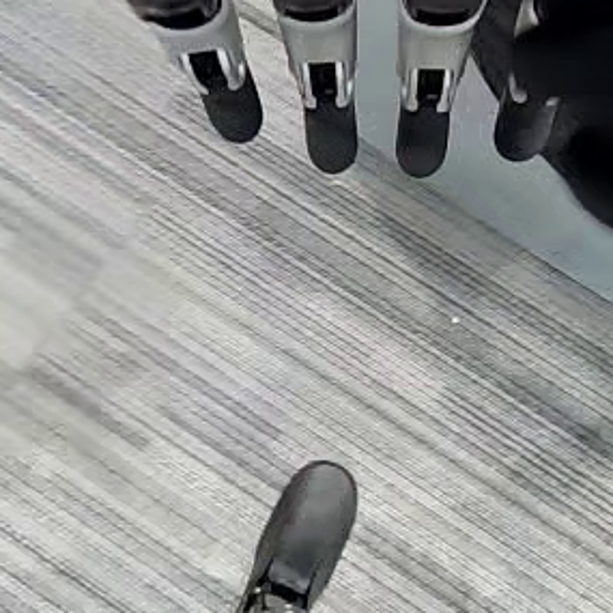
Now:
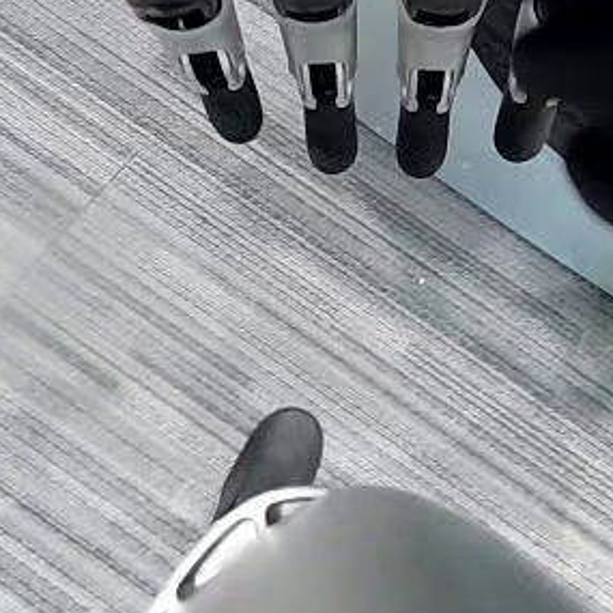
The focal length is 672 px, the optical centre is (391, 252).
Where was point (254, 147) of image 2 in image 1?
[274, 185]
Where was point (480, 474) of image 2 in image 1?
[523, 524]
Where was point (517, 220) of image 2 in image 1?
[554, 252]
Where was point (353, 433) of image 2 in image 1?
[388, 485]
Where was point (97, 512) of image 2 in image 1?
[134, 575]
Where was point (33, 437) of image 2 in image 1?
[66, 501]
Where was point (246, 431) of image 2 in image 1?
[278, 486]
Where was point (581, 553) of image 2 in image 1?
out of view
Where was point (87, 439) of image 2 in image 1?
[120, 501]
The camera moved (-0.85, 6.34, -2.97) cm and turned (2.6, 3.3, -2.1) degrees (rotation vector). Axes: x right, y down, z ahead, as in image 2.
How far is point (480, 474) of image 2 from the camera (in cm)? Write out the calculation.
Same point in image 1: (523, 524)
Lens distortion: small
Corrected for the turn = (523, 524) rotated by (-2.6, -3.3, 2.1) degrees = (475, 561)
Parallax in y = 561 - 474 = 87 px
Pixels from centre = 561 - 252 = 309 px
Depth = (focal length * move down - pixels from centre * move ahead) / parallax = (672 * 6.34 - 309 * (-2.97)) / 87 = (4260.48 - (-917.73)) / 87 = 5178.21 / 87 = 59.5 cm
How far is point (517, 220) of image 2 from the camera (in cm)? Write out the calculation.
Same point in image 1: (554, 252)
Lens distortion: small
Corrected for the turn = (554, 252) rotated by (-2.6, -3.3, 2.1) degrees = (513, 288)
Parallax in y = 288 - 220 = 68 px
Pixels from centre = 288 - 252 = 36 px
Depth = (focal length * move down - pixels from centre * move ahead) / parallax = (672 * 6.34 - 36 * (-2.97)) / 68 = (4260.48 - (-106.92)) / 68 = 4367.4 / 68 = 64.2 cm
